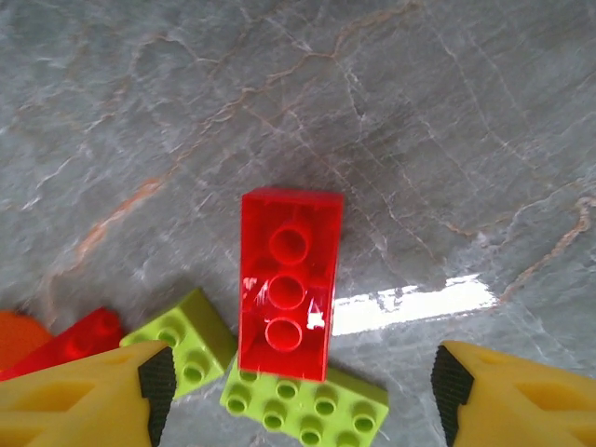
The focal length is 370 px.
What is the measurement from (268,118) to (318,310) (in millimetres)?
70

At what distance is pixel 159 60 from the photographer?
13.3 cm

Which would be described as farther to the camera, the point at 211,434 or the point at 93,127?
the point at 211,434

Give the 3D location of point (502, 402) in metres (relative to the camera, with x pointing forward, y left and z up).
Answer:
(0.063, -0.035, -0.032)

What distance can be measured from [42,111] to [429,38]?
14.9 centimetres

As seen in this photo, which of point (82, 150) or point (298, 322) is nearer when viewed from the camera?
point (298, 322)

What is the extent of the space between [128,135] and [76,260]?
0.201 ft

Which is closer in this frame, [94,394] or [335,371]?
[94,394]

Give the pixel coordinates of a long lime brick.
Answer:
(305, 410)

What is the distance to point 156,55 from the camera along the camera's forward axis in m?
0.132

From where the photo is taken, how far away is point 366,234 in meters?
0.135

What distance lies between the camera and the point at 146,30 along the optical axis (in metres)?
0.131

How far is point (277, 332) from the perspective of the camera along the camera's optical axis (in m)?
0.127

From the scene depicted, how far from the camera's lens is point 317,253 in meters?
0.119

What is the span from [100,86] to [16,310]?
114mm

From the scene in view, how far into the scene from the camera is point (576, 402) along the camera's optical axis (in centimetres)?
6.5

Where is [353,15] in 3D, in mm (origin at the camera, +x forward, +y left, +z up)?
(119, -17, 68)

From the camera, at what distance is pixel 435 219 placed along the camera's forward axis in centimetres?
13.0

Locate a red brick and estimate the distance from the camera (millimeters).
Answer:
(289, 279), 122 millimeters
